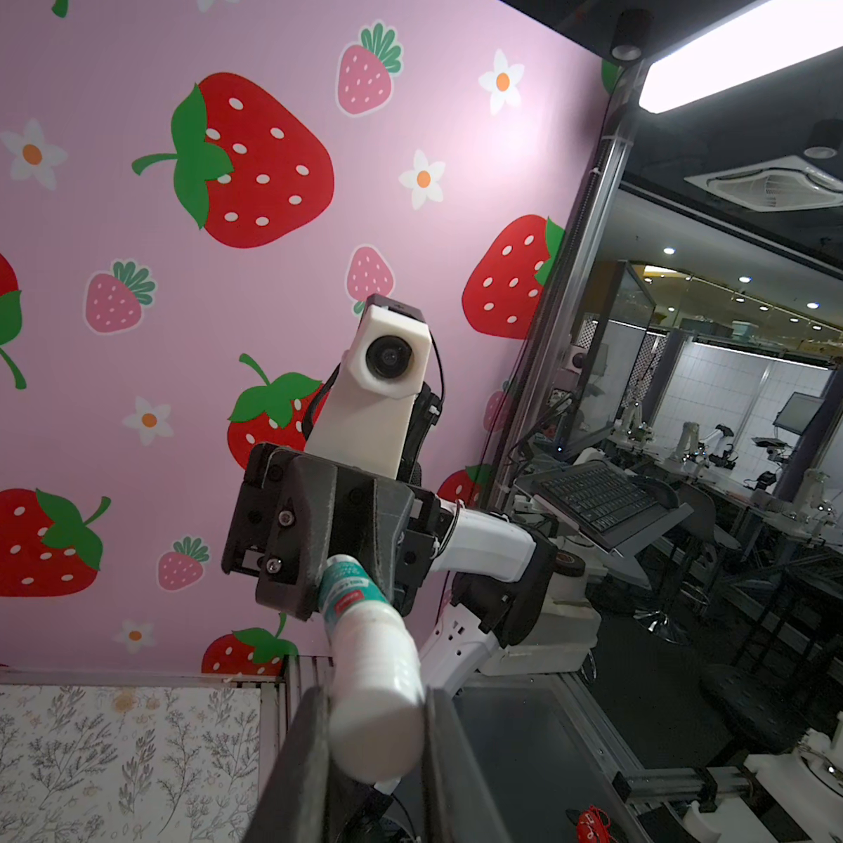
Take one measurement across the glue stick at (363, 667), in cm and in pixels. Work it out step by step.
Real size ≈ 1.6 cm
Edges: (334, 670), (419, 664)
Size in pixels = √((419 - 334)² + (670 - 664)²) = 85 px
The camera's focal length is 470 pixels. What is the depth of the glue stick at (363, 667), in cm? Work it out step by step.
Depth = focal length × real size / size in pixels = 470 × 1.6 / 85 = 8.8 cm
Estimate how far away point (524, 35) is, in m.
0.58
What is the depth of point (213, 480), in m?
0.67
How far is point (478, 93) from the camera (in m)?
0.59
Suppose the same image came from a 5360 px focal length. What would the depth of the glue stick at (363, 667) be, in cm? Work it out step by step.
Depth = focal length × real size / size in pixels = 5360 × 1.6 / 85 = 100.9 cm
